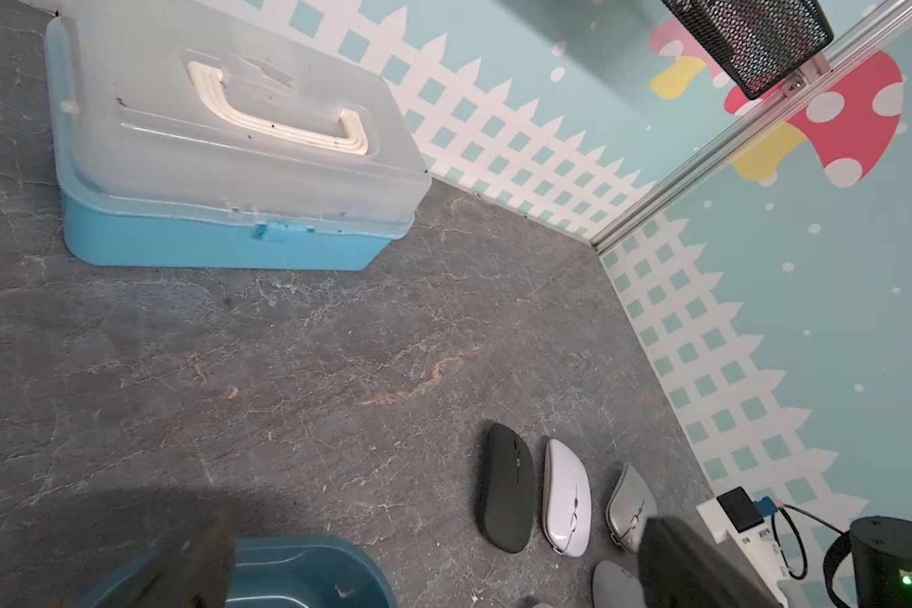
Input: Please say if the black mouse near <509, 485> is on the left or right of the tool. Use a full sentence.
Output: For alignment with the black mouse near <509, 485>, the direction of travel is right.
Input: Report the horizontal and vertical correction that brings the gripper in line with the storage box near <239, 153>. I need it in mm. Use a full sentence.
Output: Lining up the fingers on the storage box near <239, 153> means moving them 119mm to the left and 31mm up.
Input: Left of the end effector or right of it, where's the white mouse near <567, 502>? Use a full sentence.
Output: For alignment with the white mouse near <567, 502>, the direction of travel is right.
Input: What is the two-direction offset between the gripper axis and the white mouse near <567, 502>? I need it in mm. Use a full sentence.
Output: Aligning the claw with the white mouse near <567, 502> in the gripper frame takes 139mm to the right and 289mm down.
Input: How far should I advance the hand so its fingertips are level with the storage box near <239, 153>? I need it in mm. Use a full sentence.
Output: To be level with the storage box near <239, 153>, the gripper must still advance 232mm.
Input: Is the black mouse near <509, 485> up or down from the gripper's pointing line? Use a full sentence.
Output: In gripper coordinates, pointing straight at the black mouse near <509, 485> requires the gripper to move down.
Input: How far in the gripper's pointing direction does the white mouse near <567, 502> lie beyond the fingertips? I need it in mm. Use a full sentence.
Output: The axial distance from the jaws to the white mouse near <567, 502> is 251mm.
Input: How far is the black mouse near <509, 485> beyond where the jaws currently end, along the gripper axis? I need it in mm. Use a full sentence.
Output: Along where the gripper points, the separation between its tips and the black mouse near <509, 485> is 233mm.
